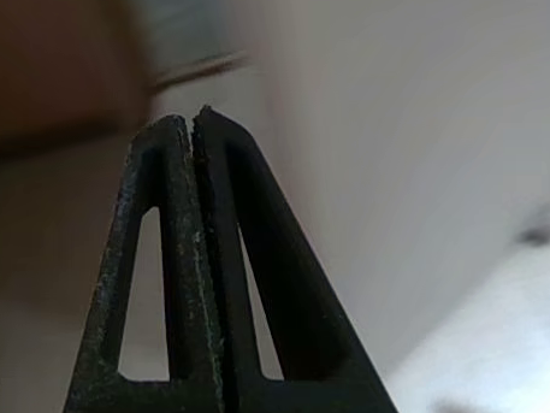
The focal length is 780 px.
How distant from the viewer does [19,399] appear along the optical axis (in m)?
0.948

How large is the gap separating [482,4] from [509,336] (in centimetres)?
49.4

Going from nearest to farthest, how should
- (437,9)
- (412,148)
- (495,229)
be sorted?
(437,9) < (412,148) < (495,229)

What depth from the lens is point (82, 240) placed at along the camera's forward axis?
1.061 meters

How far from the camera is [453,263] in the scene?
2.774 ft

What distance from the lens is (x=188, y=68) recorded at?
4.031 feet

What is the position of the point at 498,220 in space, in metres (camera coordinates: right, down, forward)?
(0.221, 0.014, 0.870)

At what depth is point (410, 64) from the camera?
0.511 meters

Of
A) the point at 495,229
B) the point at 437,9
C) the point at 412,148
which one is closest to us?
the point at 437,9

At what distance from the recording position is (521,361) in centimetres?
91.4

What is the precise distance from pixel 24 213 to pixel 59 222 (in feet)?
0.194

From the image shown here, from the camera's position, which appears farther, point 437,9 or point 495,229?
point 495,229

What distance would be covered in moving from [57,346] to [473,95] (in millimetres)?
617

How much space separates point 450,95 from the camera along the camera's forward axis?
588 millimetres

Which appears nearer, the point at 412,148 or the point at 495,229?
the point at 412,148

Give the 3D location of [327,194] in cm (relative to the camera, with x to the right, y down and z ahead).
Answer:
(3.1, -0.8, 53.6)

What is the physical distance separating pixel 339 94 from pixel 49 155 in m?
0.771

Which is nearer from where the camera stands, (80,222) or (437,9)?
(437,9)

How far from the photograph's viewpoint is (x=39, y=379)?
95.9cm

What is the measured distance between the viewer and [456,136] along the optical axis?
2.100 ft

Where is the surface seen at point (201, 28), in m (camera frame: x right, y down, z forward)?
(-0.124, -0.288, 1.263)

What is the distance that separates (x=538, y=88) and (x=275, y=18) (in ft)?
1.278

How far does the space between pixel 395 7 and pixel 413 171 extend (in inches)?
7.25
